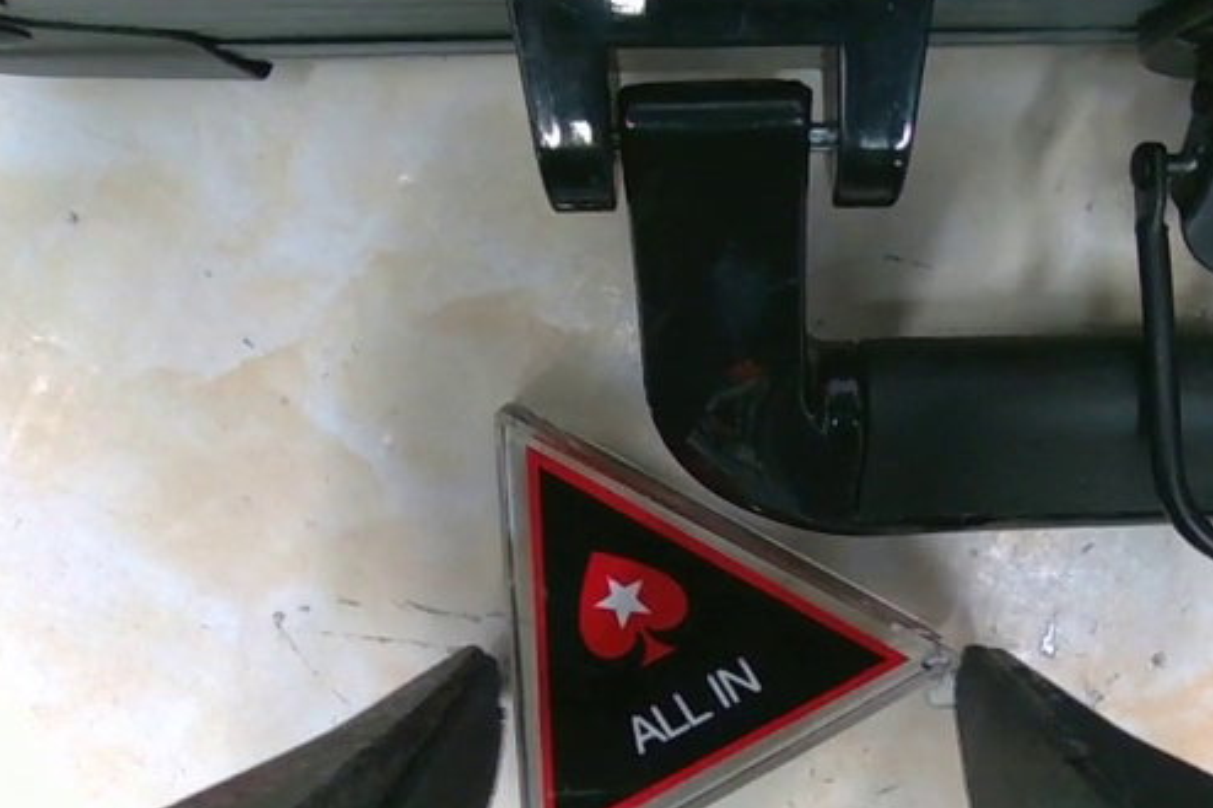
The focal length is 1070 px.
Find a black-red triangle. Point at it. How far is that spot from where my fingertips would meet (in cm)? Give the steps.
Where the fingertips would meet: pixel (733, 667), depth ≈ 14.9 cm
Black-red triangle: pixel (757, 637), depth ≈ 14.2 cm
Ahead = object depth - fingertip depth = 14.2 - 14.9 = -0.7 cm
Right of the fingertips ≈ 0.3 cm
Down from the fingertips ≈ -0.5 cm
Total distance = sqrt(ahead^2 + right^2 + down^2) = sqrt((-0.7)^2 + 0.3^2 + (-0.5)^2) = 0.9 cm
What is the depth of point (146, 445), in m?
0.142
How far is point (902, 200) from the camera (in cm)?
13.8
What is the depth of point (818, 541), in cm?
14.8
